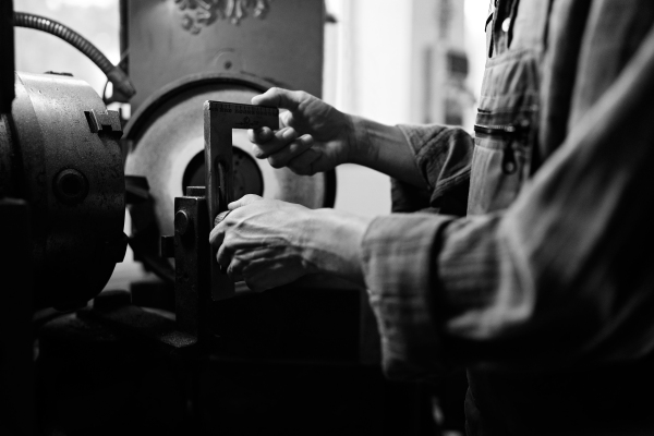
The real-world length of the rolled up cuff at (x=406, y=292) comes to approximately 0.150 metres.
